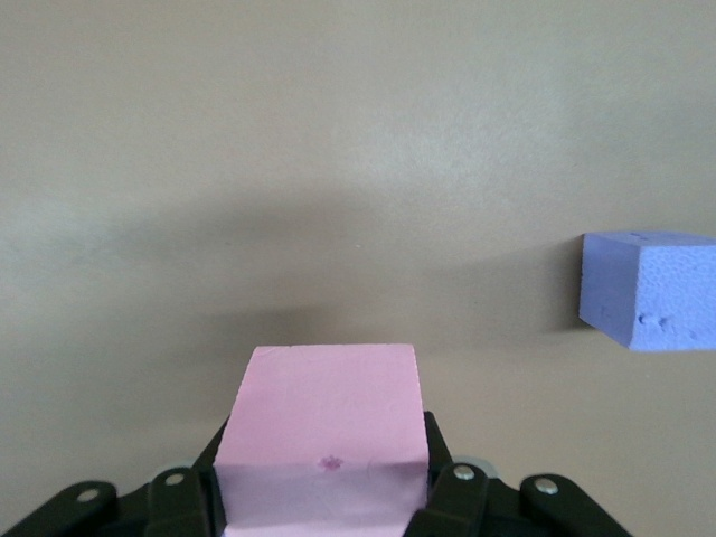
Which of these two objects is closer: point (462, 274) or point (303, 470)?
point (303, 470)

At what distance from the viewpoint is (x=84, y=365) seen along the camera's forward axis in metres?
0.300

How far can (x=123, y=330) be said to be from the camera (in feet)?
0.970

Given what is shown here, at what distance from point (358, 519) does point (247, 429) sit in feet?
0.131

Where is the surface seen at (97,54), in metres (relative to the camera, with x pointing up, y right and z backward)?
(0.132, -0.160, -0.261)

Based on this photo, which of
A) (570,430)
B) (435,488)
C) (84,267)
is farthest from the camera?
(570,430)

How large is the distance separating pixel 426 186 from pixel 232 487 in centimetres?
21.1

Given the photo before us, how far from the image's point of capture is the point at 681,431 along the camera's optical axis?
0.311 m

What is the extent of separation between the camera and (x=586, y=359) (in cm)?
30.1

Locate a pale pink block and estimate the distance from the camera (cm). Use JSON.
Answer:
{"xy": [322, 431], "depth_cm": 12.4}

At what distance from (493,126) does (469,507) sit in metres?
0.232

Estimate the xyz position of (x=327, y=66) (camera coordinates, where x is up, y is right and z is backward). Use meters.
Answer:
(0.124, -0.020, -0.263)

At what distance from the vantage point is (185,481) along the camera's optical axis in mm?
110

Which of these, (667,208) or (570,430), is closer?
(667,208)

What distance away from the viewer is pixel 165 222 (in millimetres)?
281

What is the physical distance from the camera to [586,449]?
314 millimetres

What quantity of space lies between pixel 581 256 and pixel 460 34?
6.36 inches

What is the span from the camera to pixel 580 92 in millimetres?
266
